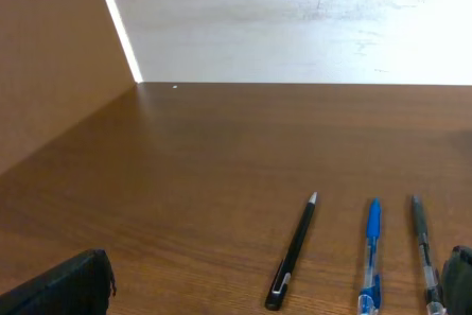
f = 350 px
The picture puts the pen at (283, 276) at a depth of 0.29 m.
The in-plane displacement between the gripper axis and the pen at (283, 276) amounts to 0.00 m right and 0.16 m down.
